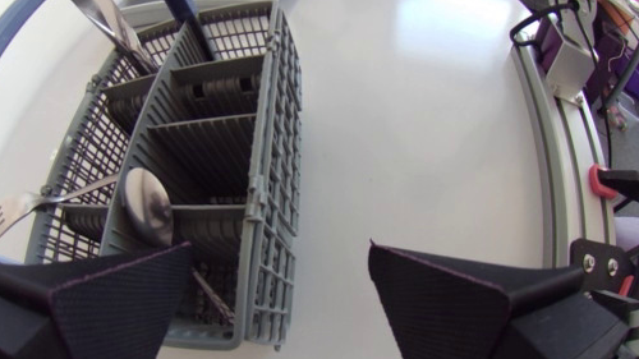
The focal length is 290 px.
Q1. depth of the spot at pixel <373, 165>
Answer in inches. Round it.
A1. About 10 in

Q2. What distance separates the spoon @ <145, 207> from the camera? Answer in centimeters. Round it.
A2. About 12 cm

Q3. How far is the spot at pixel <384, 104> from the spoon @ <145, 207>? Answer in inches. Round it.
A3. About 9 in

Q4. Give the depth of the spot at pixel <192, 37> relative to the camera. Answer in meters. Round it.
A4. About 0.19 m

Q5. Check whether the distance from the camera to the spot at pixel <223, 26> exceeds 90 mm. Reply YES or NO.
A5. YES

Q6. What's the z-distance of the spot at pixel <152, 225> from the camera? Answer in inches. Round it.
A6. About 5 in

